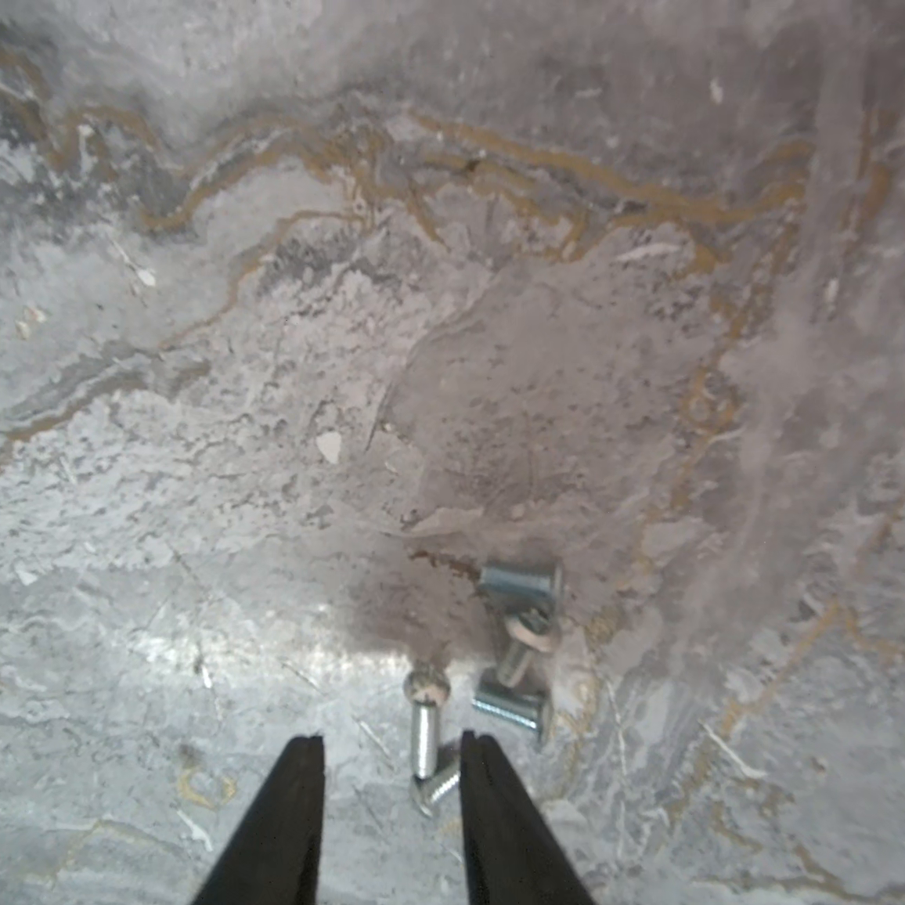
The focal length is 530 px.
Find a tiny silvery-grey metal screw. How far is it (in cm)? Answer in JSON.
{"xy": [423, 683], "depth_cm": 11.7}
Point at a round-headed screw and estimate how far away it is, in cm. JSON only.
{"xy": [523, 709], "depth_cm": 11.7}
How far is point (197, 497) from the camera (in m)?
0.11
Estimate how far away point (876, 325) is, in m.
0.09
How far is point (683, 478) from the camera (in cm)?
10.2
